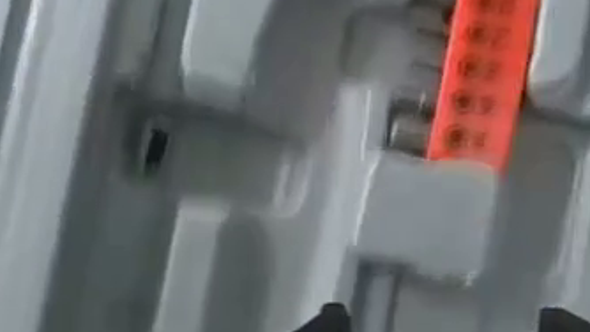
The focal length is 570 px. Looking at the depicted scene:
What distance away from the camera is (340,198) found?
123 millimetres

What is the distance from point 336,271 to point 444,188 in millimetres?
29

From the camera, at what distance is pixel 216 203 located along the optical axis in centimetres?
12.2

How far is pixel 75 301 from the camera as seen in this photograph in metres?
0.116

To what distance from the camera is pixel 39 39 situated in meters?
0.122

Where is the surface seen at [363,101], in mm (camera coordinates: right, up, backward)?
(15, 14, -127)

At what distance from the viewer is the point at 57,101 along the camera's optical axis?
4.73 inches

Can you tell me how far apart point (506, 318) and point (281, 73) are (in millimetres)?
72

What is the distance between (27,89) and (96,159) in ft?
0.059

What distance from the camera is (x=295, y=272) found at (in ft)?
0.397

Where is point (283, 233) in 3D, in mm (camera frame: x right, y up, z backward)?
(-2, -15, -122)

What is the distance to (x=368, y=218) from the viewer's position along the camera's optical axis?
0.389 feet

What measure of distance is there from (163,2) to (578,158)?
9.8 cm

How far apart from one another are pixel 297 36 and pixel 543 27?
0.054m

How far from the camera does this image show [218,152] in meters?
0.125

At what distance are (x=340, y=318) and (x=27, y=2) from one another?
8.5 cm

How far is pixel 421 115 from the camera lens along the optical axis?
0.416ft

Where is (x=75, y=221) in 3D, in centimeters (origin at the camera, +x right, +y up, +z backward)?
(-4.2, -1.1, -11.7)
